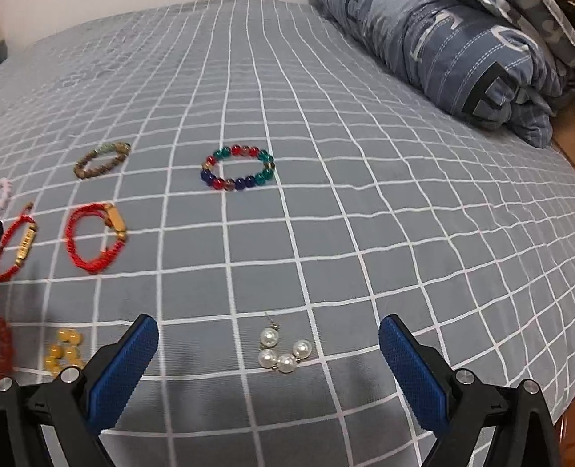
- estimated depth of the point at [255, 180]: 23.3 cm
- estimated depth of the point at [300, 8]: 77.4 cm
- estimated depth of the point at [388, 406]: 13.5 cm
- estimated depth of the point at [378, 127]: 32.5 cm
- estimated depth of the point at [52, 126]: 28.2 cm
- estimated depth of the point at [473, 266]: 20.8 cm
